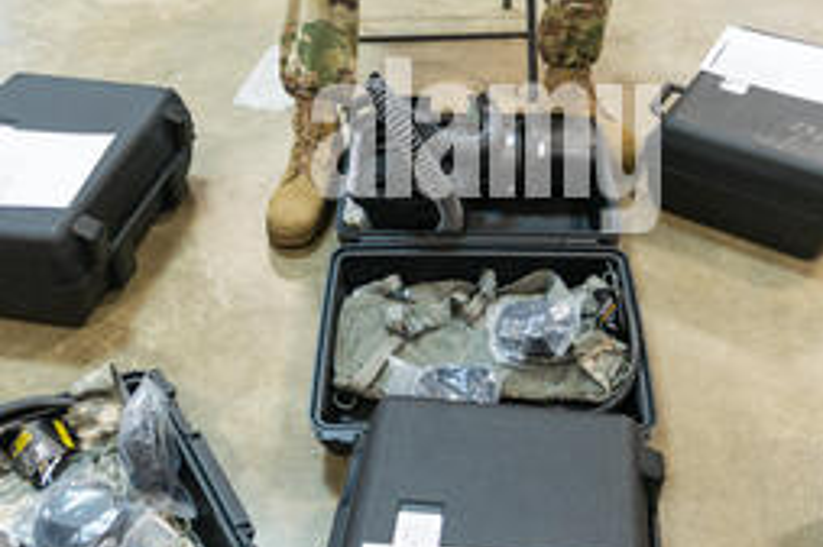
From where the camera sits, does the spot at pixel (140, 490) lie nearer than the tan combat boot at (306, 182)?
yes
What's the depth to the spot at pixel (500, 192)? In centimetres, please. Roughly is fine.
Approximately 182 centimetres.
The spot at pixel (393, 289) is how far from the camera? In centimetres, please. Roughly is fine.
Depth: 170 centimetres.
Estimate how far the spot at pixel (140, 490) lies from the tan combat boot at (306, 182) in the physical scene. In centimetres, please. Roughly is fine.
61 centimetres
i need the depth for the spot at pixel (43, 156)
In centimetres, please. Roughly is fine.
176 centimetres from the camera.
